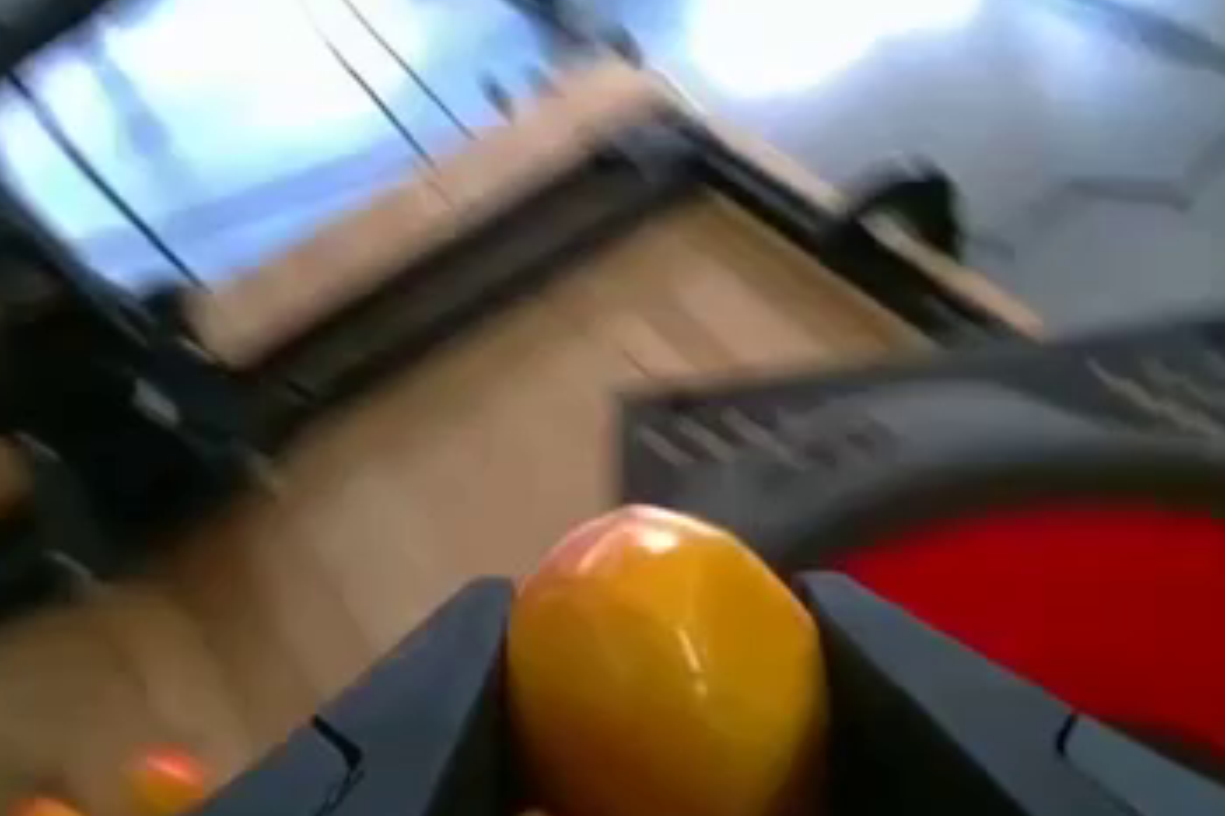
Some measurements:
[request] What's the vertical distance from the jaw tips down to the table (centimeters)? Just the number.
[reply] 35
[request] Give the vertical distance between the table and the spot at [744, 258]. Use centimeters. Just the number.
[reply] 0
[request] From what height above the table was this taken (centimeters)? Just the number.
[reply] 44
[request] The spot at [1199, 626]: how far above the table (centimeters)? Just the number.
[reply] 20
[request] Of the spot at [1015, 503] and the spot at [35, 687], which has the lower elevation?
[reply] spot at [35, 687]
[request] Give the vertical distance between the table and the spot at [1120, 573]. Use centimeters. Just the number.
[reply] 21
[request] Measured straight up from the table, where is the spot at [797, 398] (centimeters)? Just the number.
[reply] 15
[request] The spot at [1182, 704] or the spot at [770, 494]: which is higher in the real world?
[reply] spot at [770, 494]
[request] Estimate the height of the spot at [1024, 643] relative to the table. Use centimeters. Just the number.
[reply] 20
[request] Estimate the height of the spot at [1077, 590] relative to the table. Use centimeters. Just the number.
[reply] 21
